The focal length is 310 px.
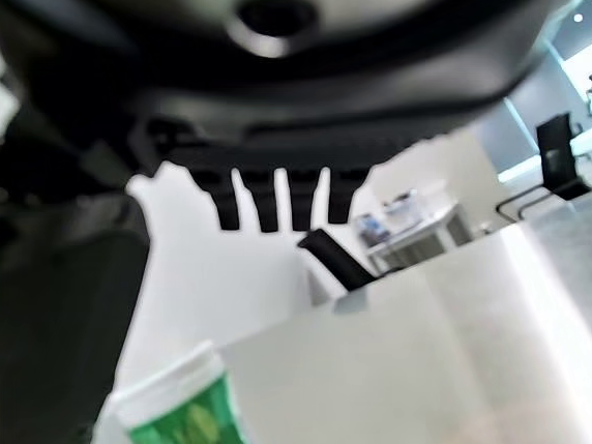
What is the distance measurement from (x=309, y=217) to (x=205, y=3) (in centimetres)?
8.2

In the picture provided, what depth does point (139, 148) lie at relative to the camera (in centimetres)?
6.4

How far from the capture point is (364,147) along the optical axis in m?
0.069

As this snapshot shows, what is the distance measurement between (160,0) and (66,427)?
92mm

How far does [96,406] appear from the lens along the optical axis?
75mm

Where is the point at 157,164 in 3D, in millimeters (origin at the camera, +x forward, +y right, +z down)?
(72, -32, -13)

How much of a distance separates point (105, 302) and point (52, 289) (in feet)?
0.038

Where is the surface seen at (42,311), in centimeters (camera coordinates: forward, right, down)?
(6.1, -5.0, 1.8)

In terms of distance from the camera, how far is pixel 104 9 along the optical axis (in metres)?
0.043

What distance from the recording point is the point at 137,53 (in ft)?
0.152

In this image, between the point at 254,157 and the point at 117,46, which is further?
the point at 254,157

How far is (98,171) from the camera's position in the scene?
6.5 centimetres

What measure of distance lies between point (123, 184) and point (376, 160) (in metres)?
0.059

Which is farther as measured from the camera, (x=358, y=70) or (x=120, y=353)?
(x=120, y=353)

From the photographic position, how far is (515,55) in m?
0.051

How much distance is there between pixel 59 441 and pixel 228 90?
9.0 cm

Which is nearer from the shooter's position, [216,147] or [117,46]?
[117,46]

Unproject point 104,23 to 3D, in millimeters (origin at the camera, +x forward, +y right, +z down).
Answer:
(43, -26, -27)

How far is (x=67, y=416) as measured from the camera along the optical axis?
0.070 meters

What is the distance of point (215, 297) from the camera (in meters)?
0.900
